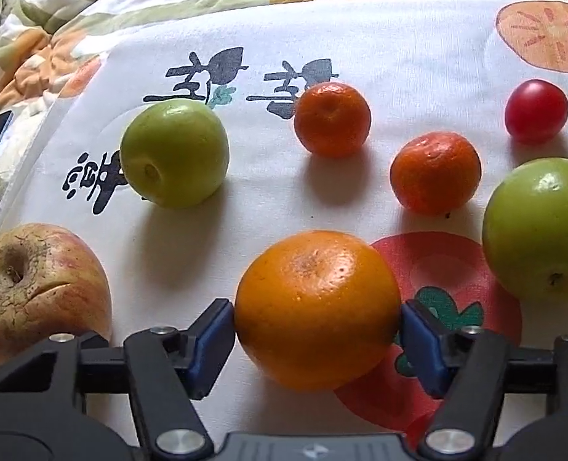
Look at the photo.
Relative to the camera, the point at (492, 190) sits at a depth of 8 in.
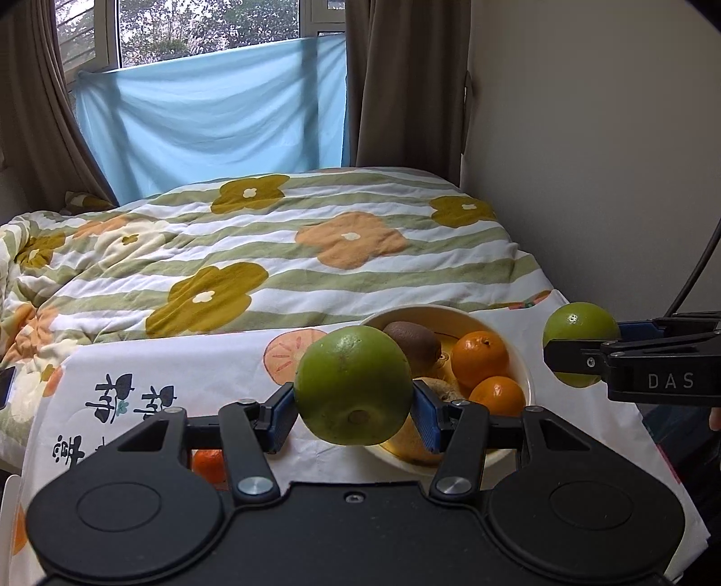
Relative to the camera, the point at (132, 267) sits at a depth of 32 in.
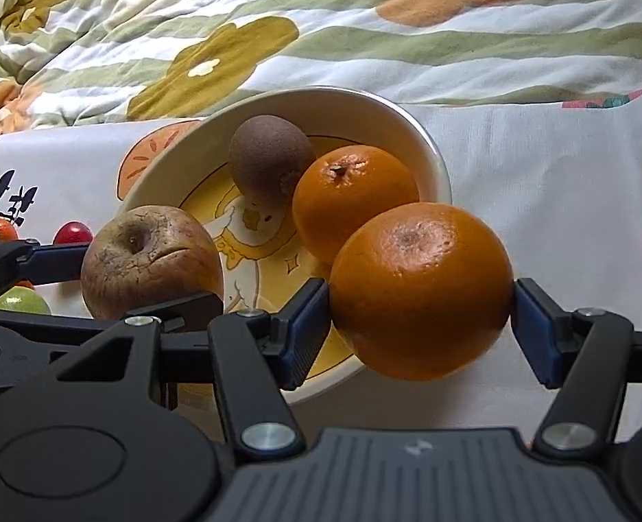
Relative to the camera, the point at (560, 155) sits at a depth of 10 in.
